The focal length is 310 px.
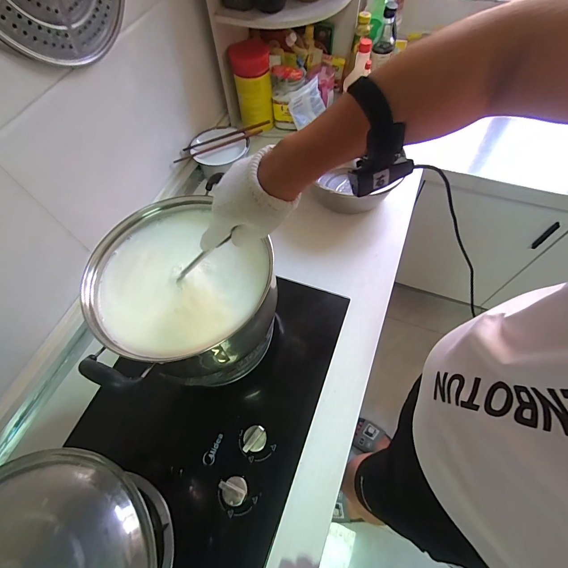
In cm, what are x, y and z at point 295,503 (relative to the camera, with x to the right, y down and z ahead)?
(1.9, 35.9, 51.2)

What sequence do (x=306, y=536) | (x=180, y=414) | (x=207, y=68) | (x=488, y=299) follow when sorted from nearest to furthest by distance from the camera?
(x=306, y=536) → (x=180, y=414) → (x=207, y=68) → (x=488, y=299)

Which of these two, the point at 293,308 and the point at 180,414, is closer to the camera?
the point at 180,414

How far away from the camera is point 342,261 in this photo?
755 mm

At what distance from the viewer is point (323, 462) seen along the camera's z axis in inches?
21.35

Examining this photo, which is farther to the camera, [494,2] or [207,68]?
[494,2]

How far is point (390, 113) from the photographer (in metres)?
0.300

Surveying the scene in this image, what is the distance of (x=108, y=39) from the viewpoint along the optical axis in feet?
1.735

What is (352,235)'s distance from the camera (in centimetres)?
78.8

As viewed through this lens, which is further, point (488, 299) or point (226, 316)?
point (488, 299)

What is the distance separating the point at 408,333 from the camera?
144.5 cm

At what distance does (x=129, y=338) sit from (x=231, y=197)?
0.811ft

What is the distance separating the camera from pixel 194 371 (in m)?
0.487

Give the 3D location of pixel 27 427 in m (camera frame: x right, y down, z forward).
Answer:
(-0.495, 0.277, 0.604)

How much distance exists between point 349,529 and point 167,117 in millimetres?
1426

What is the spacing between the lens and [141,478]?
526 mm

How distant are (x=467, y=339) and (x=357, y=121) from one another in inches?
9.80

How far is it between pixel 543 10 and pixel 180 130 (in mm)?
719

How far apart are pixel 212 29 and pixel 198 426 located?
928 millimetres

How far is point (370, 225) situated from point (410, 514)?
1.990 ft

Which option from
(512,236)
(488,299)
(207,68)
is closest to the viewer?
(207,68)

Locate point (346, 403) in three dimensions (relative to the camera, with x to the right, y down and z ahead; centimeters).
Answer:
(11.8, 22.4, 58.6)

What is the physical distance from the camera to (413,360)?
4.690 feet
